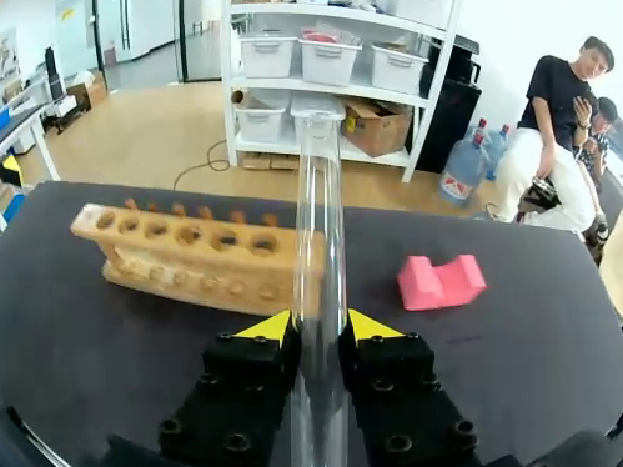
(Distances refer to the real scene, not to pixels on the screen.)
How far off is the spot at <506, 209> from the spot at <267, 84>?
approximately 1.375 meters
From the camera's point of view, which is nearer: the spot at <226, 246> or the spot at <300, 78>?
the spot at <226, 246>
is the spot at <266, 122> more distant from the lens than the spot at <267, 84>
yes
